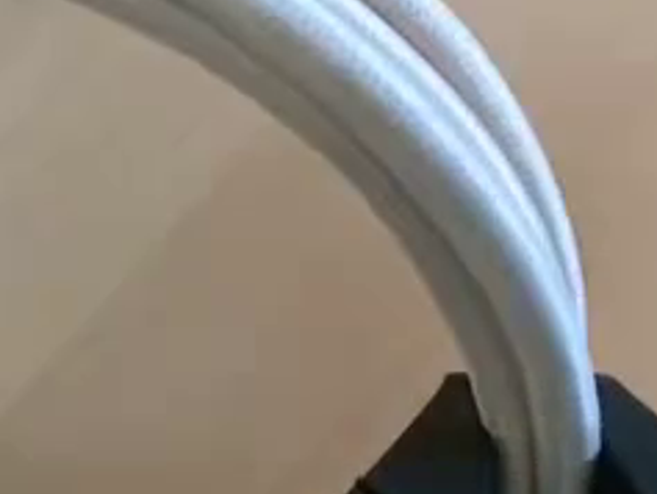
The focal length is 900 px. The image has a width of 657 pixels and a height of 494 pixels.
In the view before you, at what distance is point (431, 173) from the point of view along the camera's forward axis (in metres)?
0.077

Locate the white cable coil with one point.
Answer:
[375,56]

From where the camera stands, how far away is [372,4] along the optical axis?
79 millimetres

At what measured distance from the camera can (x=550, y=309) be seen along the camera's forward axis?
0.081 metres

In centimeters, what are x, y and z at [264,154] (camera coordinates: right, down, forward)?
(-1.0, -1.6, 15.4)

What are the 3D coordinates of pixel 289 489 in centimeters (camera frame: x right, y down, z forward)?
(-0.7, 4.5, 16.8)

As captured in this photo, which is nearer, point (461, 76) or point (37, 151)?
point (461, 76)

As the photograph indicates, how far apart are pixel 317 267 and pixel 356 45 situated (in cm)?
8.6

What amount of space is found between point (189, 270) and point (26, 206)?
28 millimetres

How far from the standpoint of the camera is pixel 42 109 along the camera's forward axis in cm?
15.0

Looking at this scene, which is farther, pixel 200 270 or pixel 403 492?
pixel 200 270

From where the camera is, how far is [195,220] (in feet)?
0.512

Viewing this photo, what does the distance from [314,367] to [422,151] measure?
0.303 feet

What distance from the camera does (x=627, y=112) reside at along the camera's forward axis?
0.159 meters

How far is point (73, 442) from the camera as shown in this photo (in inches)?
6.39

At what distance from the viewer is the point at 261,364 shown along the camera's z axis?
6.40 inches

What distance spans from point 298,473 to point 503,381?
3.61 inches
